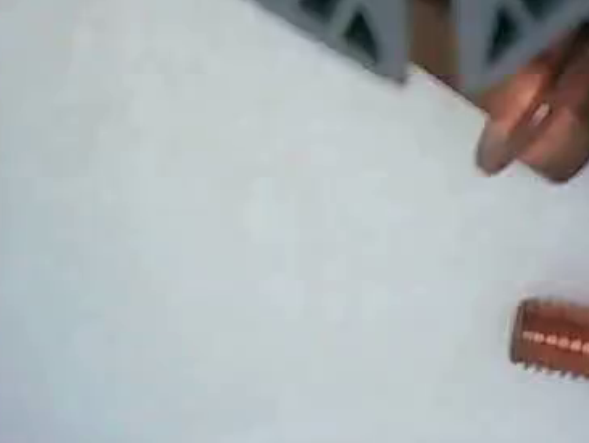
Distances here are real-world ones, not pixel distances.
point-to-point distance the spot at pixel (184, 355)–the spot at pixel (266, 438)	3 cm
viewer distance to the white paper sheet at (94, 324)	18 cm
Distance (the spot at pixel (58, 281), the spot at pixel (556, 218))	14 cm
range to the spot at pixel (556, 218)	21 cm
